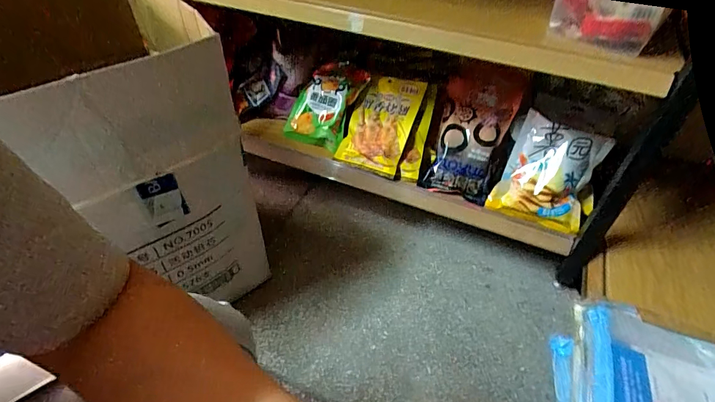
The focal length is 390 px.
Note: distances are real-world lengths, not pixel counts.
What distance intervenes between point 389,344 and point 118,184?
512 millimetres

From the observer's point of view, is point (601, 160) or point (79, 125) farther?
point (601, 160)

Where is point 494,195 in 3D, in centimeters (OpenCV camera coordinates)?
(27.4, -1.0, 78.7)

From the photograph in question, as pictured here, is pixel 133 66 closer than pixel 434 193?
Yes

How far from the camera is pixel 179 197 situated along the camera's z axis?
51.8 cm

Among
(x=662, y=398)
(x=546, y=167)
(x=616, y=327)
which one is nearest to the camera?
(x=662, y=398)

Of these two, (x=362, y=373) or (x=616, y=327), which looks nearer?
(x=616, y=327)

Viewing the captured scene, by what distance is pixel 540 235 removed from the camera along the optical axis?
760 mm

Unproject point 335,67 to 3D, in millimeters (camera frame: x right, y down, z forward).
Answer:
(-52, -310, 910)

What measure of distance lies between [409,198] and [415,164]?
0.07m

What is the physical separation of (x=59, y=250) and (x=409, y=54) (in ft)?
2.69

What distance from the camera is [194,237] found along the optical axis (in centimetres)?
57.5

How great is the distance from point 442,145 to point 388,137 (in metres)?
0.12

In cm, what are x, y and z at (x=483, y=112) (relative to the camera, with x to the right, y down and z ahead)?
(27.0, -19.0, 83.8)

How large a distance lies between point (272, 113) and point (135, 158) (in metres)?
0.58

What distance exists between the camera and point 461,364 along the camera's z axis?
69.2 centimetres

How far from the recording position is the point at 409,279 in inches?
32.28

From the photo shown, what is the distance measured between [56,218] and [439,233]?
2.556ft

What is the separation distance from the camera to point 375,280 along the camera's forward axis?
2.654ft

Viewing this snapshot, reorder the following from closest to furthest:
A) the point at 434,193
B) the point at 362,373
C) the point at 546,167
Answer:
the point at 362,373
the point at 546,167
the point at 434,193

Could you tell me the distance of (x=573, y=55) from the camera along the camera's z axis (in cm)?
61.5

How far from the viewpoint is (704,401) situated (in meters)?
0.43

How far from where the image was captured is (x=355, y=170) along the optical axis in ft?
2.88
